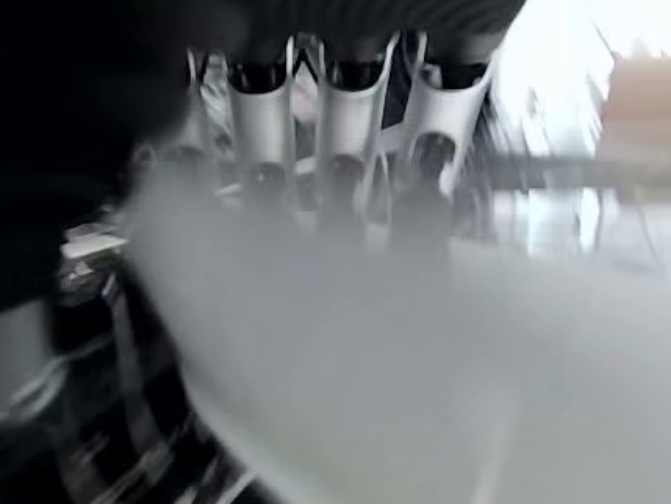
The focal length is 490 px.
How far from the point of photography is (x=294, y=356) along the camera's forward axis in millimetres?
121

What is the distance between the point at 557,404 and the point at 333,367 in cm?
5.0

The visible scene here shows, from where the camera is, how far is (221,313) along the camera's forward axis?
0.125 m

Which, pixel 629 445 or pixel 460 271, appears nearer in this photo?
pixel 629 445

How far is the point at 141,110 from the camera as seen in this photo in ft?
0.199

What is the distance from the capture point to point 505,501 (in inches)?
4.29

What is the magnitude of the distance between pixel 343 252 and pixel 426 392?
0.039 m

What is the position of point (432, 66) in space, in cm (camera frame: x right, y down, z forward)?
(1.9, -3.7, 10.1)

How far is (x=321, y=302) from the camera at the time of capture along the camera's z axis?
0.400ft

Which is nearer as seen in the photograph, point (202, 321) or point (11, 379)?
point (11, 379)

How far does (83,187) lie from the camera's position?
0.063 meters

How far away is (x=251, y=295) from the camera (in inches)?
4.89

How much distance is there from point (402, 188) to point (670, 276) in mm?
101

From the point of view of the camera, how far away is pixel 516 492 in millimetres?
109

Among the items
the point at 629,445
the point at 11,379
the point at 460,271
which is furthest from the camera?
the point at 460,271

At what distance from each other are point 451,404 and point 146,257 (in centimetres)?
8.5

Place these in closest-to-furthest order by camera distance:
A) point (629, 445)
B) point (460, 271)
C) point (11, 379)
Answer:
point (11, 379)
point (629, 445)
point (460, 271)

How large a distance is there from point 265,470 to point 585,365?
8.2 centimetres

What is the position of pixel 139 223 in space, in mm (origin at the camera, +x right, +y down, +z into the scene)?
(-53, -8, 129)

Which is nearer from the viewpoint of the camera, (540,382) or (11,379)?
(11,379)

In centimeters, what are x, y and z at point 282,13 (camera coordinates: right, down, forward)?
(-0.7, -3.1, 6.5)

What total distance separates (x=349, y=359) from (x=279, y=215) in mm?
40

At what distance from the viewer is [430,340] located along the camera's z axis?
0.121 metres
